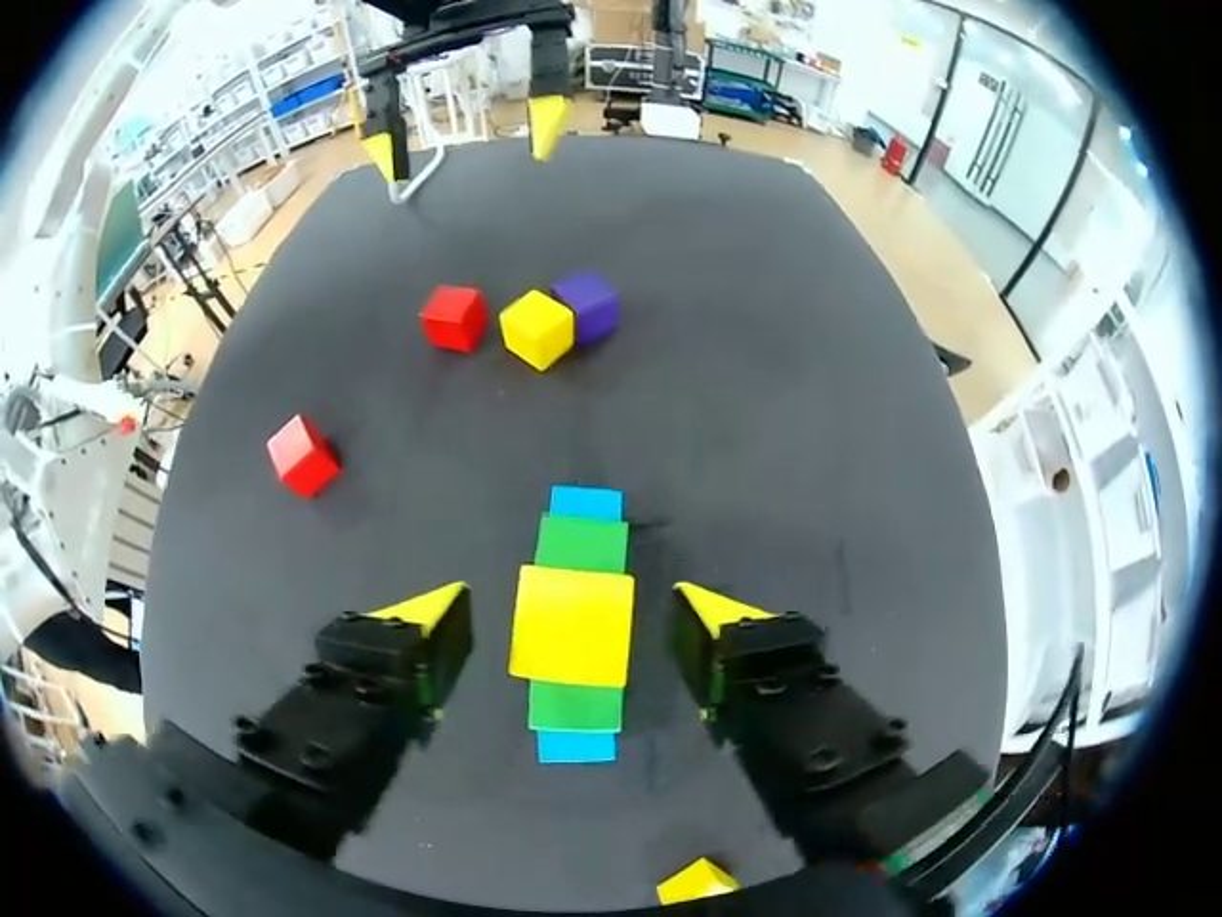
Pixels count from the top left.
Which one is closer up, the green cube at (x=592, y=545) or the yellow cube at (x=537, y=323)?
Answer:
The green cube
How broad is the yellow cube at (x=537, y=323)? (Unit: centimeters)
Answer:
4.4 cm
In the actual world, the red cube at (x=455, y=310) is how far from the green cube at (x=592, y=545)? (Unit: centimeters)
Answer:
16.7 cm
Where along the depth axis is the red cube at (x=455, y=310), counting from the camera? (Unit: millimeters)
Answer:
225 mm
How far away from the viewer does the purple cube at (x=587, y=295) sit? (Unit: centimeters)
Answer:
22.9 cm
